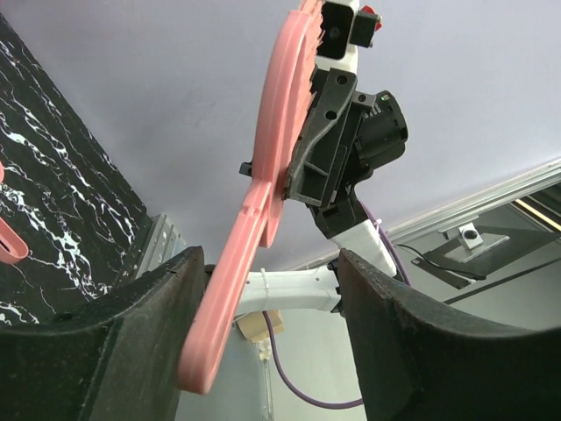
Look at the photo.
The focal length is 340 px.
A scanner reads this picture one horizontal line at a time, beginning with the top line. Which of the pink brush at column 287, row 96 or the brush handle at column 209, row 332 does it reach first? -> The pink brush.
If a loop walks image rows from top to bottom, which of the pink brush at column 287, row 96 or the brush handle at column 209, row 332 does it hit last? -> The brush handle.
